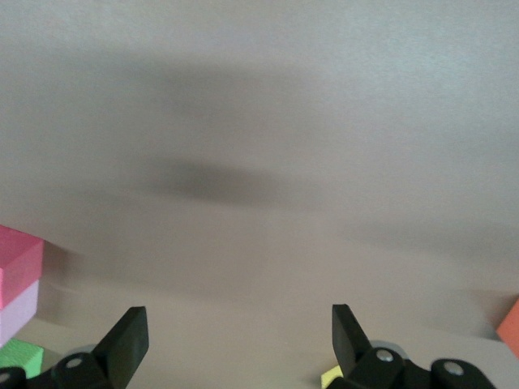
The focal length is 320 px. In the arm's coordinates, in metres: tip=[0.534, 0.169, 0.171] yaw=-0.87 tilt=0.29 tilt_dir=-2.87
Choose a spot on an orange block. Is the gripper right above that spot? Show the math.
Orange block: at (505, 330)
Spot straight below the gripper: (269, 191)
Error right in the image ≈ 0.270 m
Error up in the image ≈ -0.161 m
Image right, in the arm's axes = (cos(yaw), sin(yaw)) = (cos(-0.87), sin(-0.87)) = (0.645, -0.764)
Image up, in the arm's axes = (-sin(yaw), cos(yaw)) = (0.764, 0.645)
Move = error right × image right + error up × image up = 0.270 × (0.645, -0.764) + (-0.161) × (0.764, 0.645) = (0.051, -0.310) m
Target = tip + move = (0.534, 0.169) + (0.051, -0.310) = (0.585, -0.141) m
Distance to move = √(0.051² + (-0.310)²) = 0.314 m
Lined up (within 0.02 m)? 0.314 ≥ 0.02, so no
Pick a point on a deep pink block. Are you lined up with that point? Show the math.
Deep pink block: at (20, 249)
Spot straight below the gripper: (269, 191)
Error right in the image ≈ -0.280 m
Error up in the image ≈ -0.066 m
Image right, in the arm's axes = (cos(yaw), sin(yaw)) = (cos(-0.87), sin(-0.87)) = (0.645, -0.764)
Image up, in the arm's axes = (-sin(yaw), cos(yaw)) = (0.764, 0.645)
Move = error right × image right + error up × image up = -0.280 × (0.645, -0.764) + (-0.066) × (0.764, 0.645) = (-0.231, 0.171) m
Target = tip + move = (0.534, 0.169) + (-0.231, 0.171) = (0.303, 0.340) m
Distance to move = √((-0.231)² + 0.171²) = 0.287 m
Lined up (within 0.02 m)? 0.287 ≥ 0.02, so no
